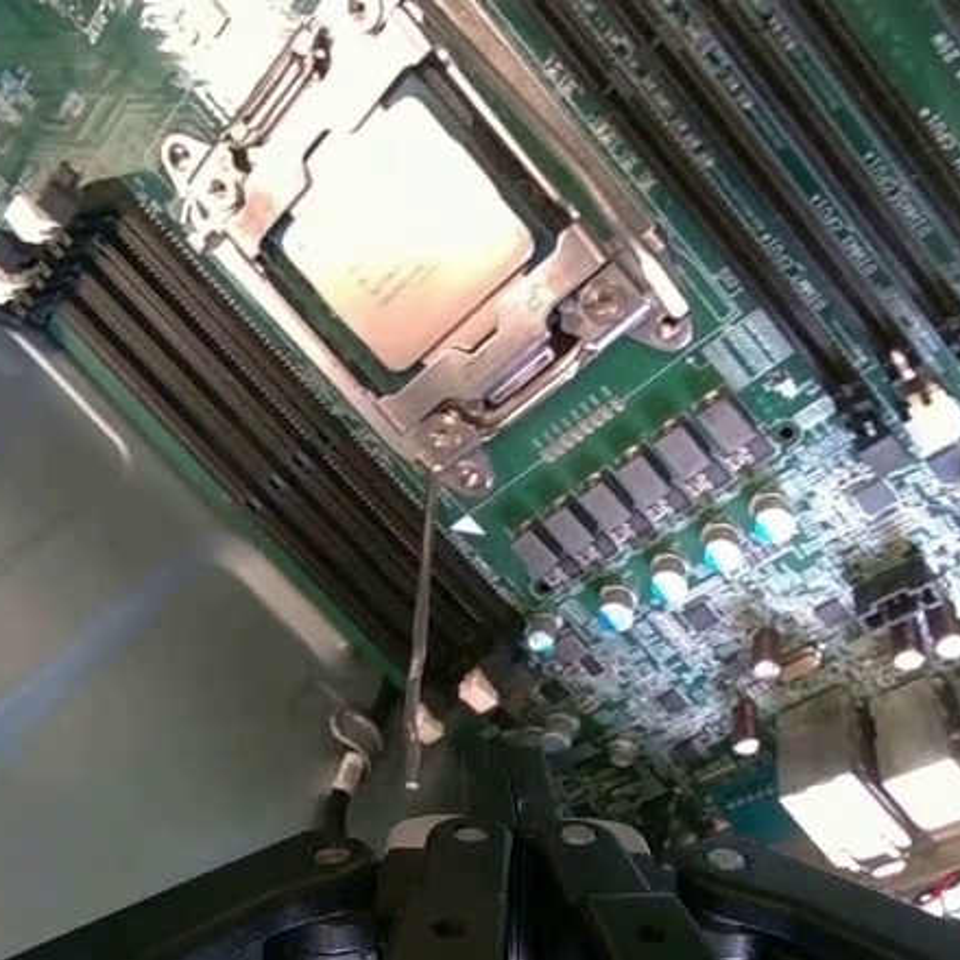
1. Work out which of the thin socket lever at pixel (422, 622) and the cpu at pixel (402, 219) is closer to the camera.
cpu
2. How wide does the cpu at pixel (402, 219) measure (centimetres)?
4.3
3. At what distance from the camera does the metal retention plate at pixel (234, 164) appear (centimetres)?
17.8
